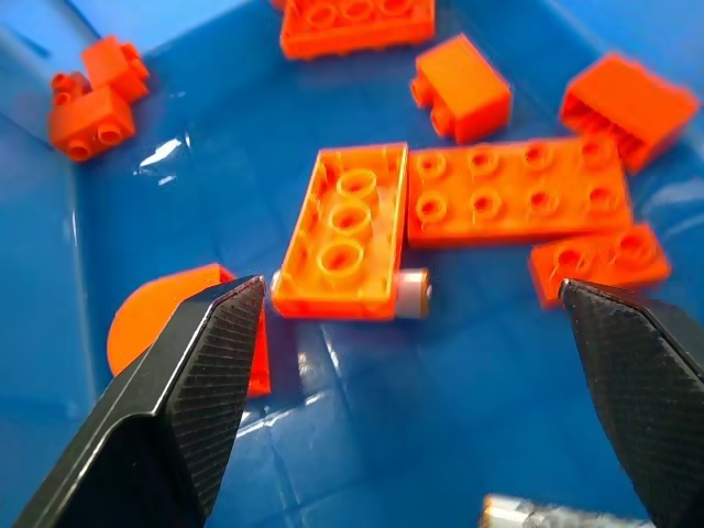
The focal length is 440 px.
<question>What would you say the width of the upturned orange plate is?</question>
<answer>The upturned orange plate is roughly 33mm across.</answer>
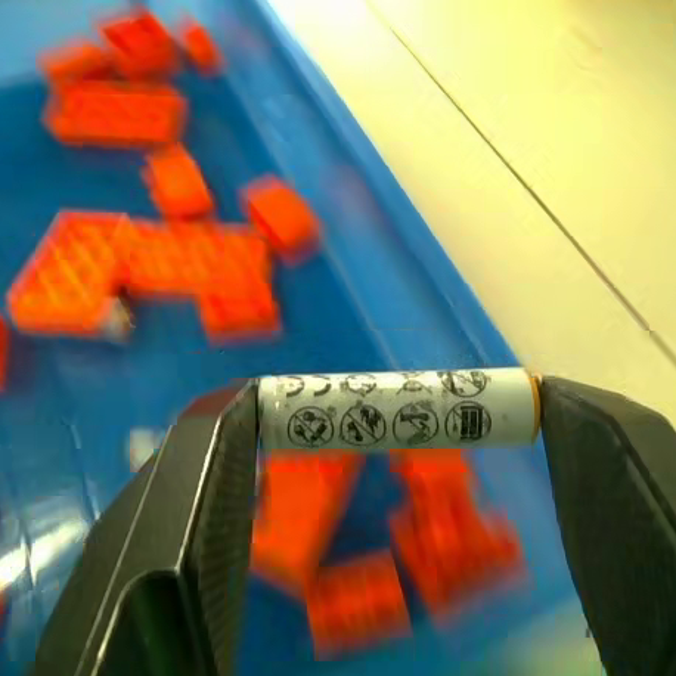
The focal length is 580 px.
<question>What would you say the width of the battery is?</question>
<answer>The battery is roughly 13mm across.</answer>
